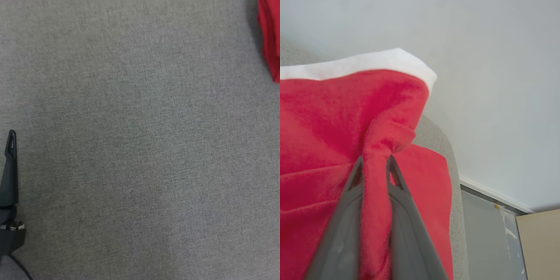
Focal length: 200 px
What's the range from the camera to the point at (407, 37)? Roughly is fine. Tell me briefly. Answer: It's 13 in away.
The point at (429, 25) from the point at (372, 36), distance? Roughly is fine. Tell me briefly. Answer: 4 in
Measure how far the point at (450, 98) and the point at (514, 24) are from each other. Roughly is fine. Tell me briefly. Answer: Just about 6 in.
